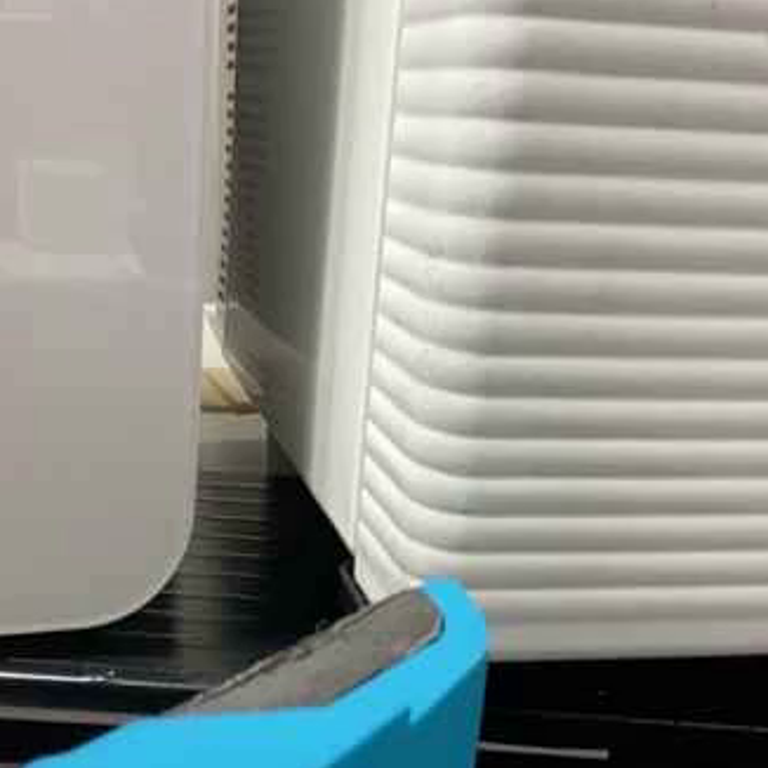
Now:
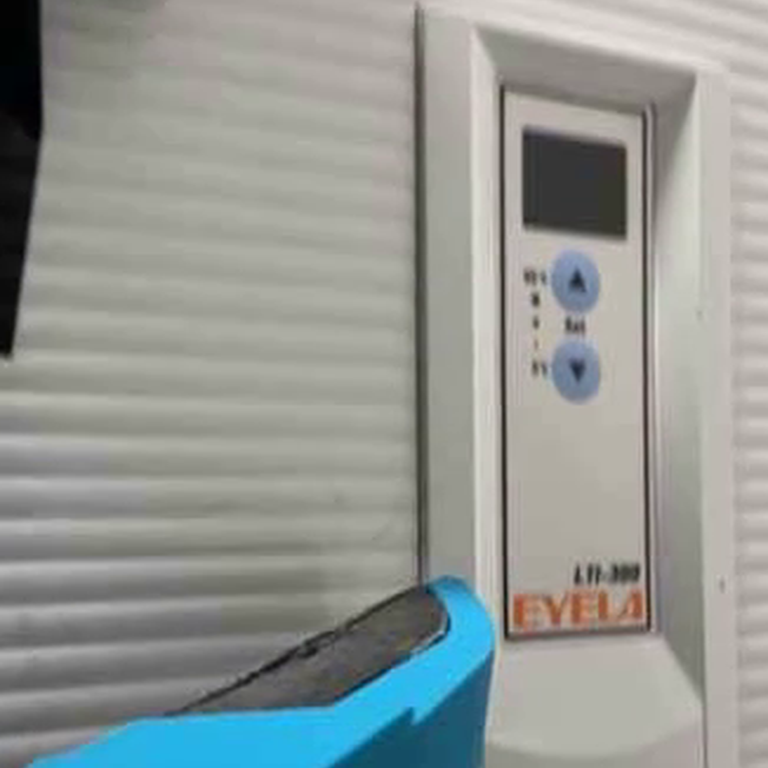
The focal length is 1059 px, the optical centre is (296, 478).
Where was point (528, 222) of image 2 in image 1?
out of view
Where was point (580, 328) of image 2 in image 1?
out of view
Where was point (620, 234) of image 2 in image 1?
out of view
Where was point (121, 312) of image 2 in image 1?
out of view
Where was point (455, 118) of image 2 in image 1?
out of view
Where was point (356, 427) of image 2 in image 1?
out of view
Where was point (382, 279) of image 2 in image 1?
out of view
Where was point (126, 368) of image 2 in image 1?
out of view
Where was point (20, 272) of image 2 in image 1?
out of view
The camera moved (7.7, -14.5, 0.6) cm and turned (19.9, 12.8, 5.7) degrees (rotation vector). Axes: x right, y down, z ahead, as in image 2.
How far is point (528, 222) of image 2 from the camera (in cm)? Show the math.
In image 1: out of view, so can't triangulate
Estimated depth ≈ 23.7 cm
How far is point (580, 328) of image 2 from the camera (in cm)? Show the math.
In image 1: out of view, so can't triangulate
Estimated depth ≈ 24.1 cm
